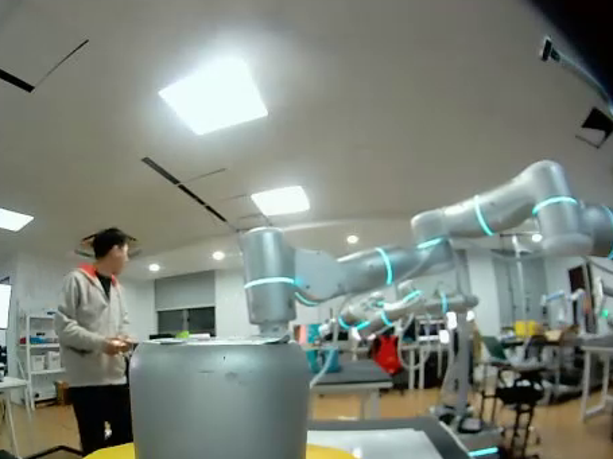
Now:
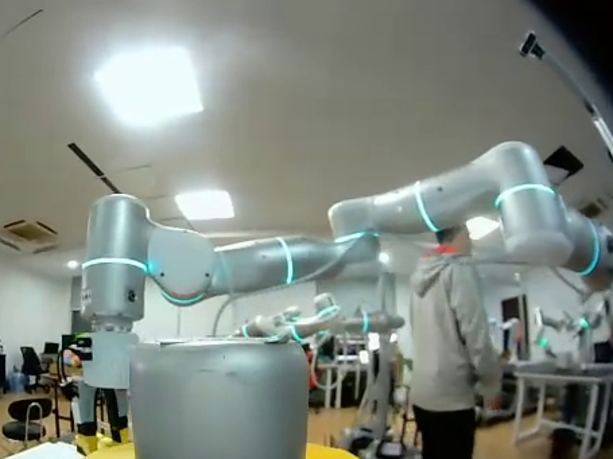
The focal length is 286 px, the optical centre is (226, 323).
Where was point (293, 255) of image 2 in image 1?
[390, 262]
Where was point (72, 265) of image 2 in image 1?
[153, 269]
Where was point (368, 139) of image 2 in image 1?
[423, 123]
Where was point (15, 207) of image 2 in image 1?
[92, 221]
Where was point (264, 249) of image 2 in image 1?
[369, 259]
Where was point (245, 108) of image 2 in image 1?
[307, 108]
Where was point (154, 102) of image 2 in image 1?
[221, 113]
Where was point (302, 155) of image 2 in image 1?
[366, 145]
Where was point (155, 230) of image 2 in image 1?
[296, 253]
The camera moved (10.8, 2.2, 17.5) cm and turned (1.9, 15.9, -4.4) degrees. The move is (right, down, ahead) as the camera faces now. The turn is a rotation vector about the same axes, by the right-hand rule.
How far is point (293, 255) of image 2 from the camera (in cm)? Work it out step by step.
Match in image 1: (390, 262)
Lens distortion: too large to triangulate
Depth ≈ 49.8 cm
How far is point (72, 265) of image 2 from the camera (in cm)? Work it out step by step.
Match in image 1: (153, 269)
Lens distortion: too large to triangulate
Depth ≈ 474.3 cm
